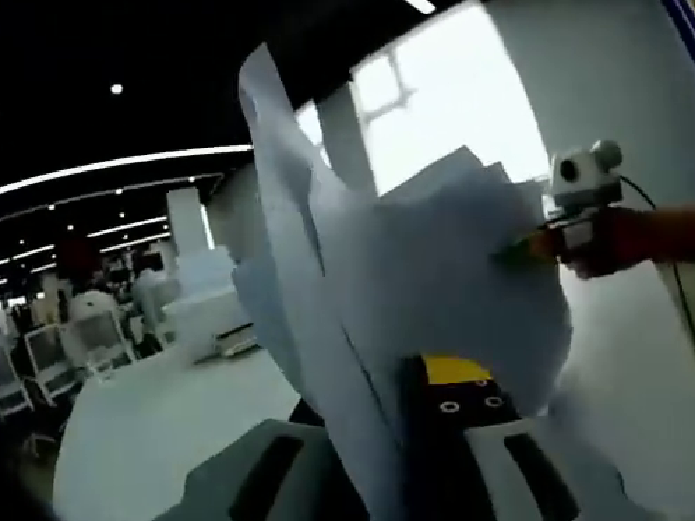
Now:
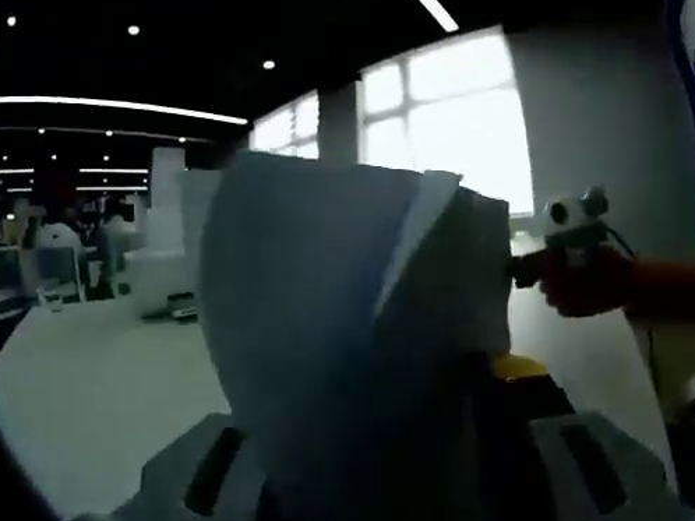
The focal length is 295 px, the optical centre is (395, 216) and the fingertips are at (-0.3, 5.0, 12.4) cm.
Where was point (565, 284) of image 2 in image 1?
[583, 244]
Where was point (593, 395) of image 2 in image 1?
[627, 359]
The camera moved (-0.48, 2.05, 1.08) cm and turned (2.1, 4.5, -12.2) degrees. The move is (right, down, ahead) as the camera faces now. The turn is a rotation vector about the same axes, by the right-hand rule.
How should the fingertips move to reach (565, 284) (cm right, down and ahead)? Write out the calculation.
In image 1: (583, 244)
Lens distortion: too large to triangulate
Depth ≈ 29.7 cm
Right of the camera ≈ 19.9 cm
Down from the camera ≈ 7.9 cm
Offset = (right, down, depth) - fingertips = (19.9, 7.9, 29.7) - (-0.3, 5.0, 12.4) = (20.2, 2.9, 17.3) cm
Between the fingers? no
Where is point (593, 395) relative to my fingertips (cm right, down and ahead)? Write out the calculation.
In image 1: (627, 359)
Lens distortion: too large to triangulate
Depth ≈ 21.1 cm
Right of the camera ≈ 20.6 cm
Down from the camera ≈ 18.6 cm
Offset = (right, down, depth) - fingertips = (20.6, 18.6, 21.1) - (-0.3, 5.0, 12.4) = (20.9, 13.6, 8.7) cm
Between the fingers? no
